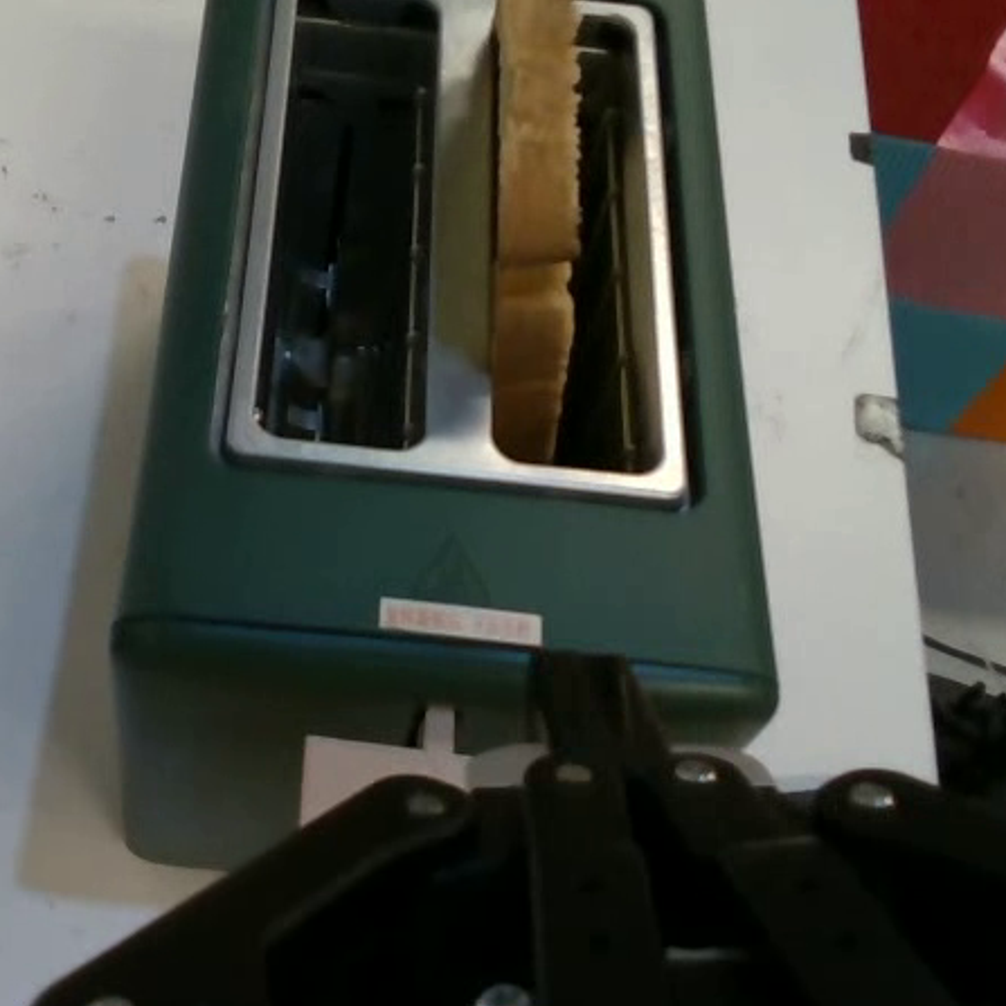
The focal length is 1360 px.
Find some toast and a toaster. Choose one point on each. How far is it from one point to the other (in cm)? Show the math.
Toast: at (534, 205), depth ≈ 25.0 cm
Toaster: at (295, 633), depth ≈ 24.5 cm
Gap in the image plane ≈ 8.9 cm
Depth gap = 25.0 - 24.5 = 0.5 cm
Straight-line distance = sqrt(gap in the image plane^2 + depth gap^2) = sqrt(8.9^2 + 0.5^2) = 8.9 cm
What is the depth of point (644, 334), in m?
0.291
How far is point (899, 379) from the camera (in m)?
1.116
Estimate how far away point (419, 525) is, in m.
0.256
